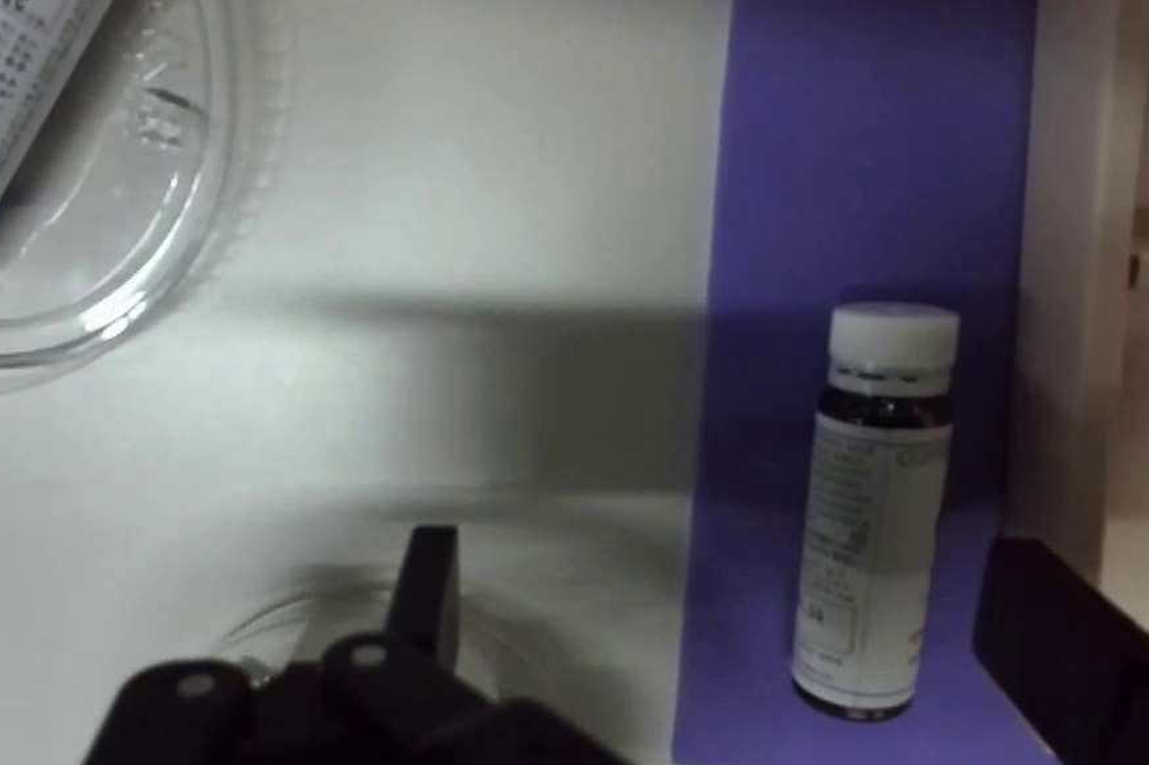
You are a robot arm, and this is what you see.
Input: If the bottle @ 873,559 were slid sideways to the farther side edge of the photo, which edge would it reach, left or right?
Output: Left.
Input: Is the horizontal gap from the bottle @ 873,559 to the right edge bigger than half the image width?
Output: No.
